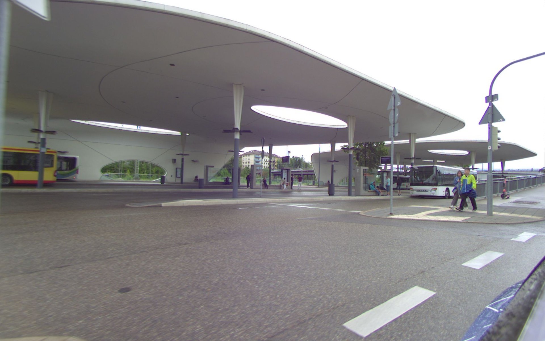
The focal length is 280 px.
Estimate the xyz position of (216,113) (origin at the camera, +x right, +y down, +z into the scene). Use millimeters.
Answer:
(-4698, -4599, 25221)

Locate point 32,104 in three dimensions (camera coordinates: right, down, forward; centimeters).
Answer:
(-2010, -510, 2399)

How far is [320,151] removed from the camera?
62.5 m

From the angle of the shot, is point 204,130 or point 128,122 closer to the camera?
point 128,122

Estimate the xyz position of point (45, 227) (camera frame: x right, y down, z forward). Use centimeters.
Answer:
(-552, 143, 698)

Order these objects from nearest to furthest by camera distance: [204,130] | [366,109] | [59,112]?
[366,109], [59,112], [204,130]

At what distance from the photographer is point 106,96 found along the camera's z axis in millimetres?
20799

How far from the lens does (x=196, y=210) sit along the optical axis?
1067 cm

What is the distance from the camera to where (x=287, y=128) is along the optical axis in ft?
107

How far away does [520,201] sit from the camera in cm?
1320

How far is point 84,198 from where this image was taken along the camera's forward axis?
1436 cm

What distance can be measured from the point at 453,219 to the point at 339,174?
65.2 m

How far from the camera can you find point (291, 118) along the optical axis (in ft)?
102

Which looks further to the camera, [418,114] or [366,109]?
[418,114]

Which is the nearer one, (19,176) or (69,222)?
(69,222)

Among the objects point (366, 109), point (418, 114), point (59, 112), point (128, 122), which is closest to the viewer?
point (366, 109)

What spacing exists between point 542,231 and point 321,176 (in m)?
61.4

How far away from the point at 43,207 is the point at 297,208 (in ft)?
32.8

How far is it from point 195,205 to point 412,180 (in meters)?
22.6

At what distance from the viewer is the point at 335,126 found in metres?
33.1

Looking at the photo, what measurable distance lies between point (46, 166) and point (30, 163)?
111 inches

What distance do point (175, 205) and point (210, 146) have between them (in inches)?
1482

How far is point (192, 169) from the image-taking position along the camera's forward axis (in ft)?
158
